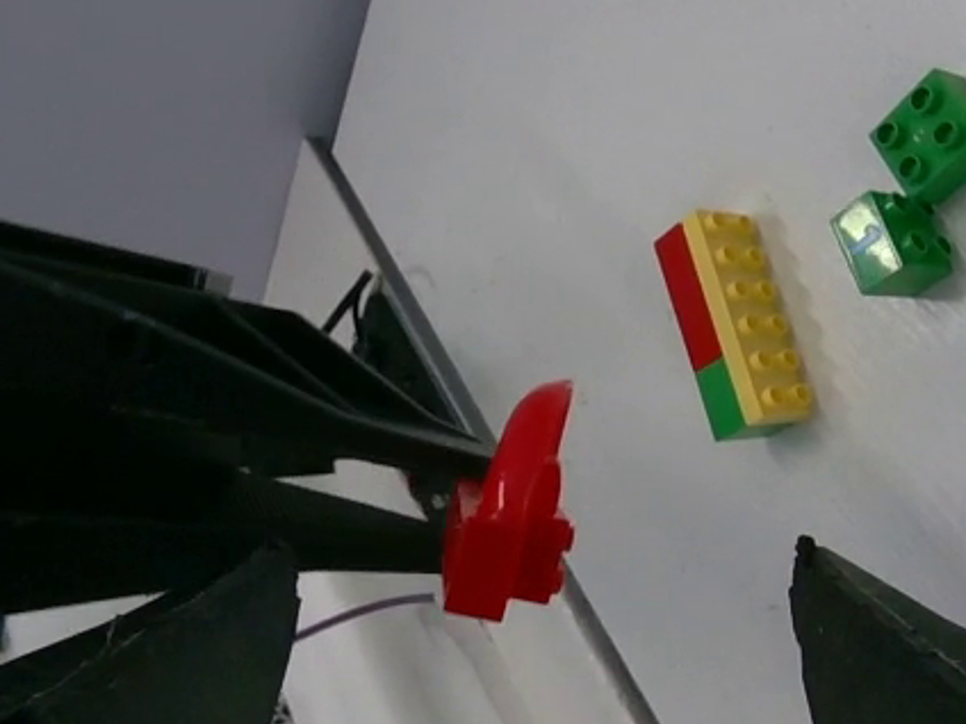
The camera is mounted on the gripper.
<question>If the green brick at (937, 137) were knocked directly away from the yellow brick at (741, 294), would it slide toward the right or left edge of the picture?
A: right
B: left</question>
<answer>A: right</answer>
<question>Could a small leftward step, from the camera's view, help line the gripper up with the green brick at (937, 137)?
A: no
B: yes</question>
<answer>A: no</answer>
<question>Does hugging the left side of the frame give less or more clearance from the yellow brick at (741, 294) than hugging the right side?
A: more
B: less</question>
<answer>A: more</answer>
